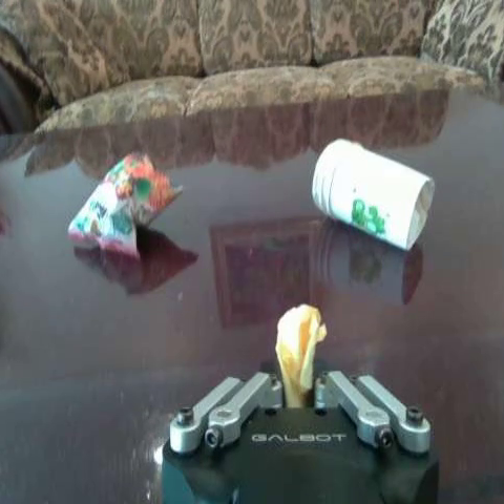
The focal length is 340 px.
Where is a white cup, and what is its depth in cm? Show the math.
Location: (368, 191)
Edge pixels: (316, 167), (426, 218)
Apparent size = √((426 - 316)² + (218 - 167)²) = 121 px
Actual size ≈ 12.2 cm
Depth = focal length × actual size / apparent size = 340 × 12.2 / 121 = 34.3 cm
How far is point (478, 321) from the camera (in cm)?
27.7
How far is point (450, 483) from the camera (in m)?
0.19
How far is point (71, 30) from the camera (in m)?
1.36
